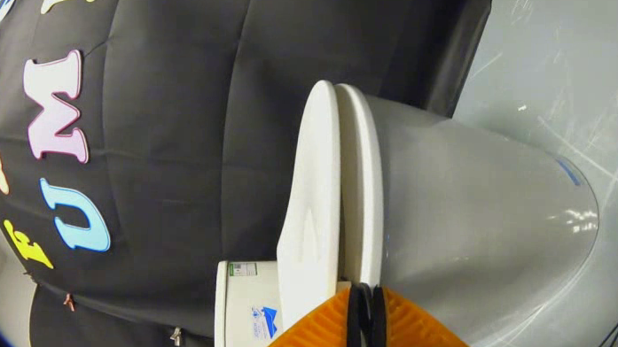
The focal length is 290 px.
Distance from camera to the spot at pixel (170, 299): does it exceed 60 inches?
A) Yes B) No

B

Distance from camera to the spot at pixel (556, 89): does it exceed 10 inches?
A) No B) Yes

B

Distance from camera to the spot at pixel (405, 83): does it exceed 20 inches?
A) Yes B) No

A

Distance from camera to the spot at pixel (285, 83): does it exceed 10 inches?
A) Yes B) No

A

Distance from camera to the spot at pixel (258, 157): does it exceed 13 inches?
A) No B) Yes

B

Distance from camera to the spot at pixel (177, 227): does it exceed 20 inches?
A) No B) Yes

B

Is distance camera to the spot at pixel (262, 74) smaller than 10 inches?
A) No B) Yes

A

